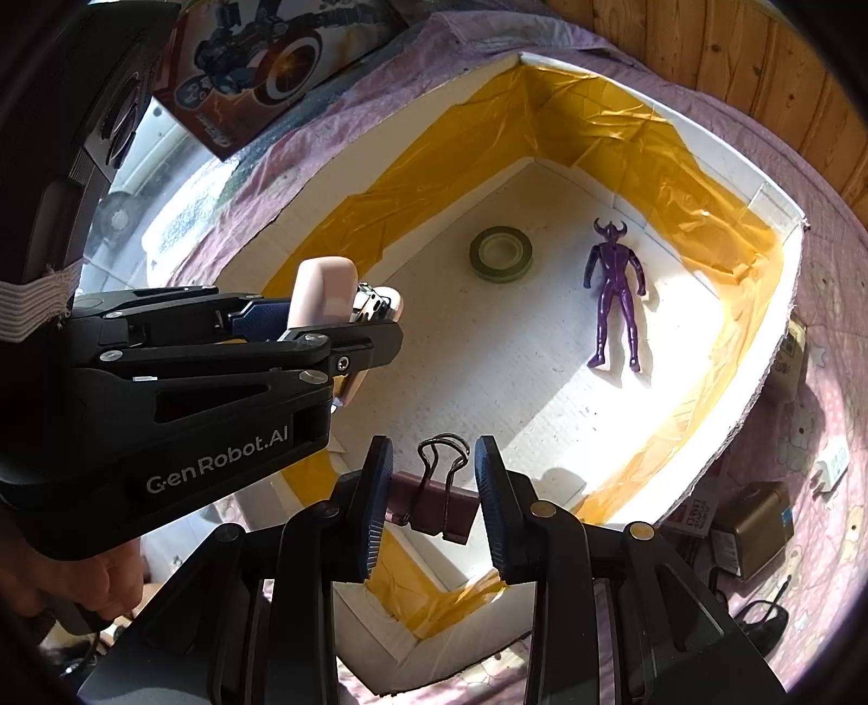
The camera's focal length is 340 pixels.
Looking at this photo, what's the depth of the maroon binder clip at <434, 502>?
About 10.9 cm.

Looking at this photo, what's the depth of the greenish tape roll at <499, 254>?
About 24.5 cm.

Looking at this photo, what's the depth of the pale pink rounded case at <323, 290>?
About 11.6 cm.

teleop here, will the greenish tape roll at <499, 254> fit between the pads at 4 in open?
Yes.

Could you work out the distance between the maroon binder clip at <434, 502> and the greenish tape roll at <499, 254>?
About 19.5 cm.

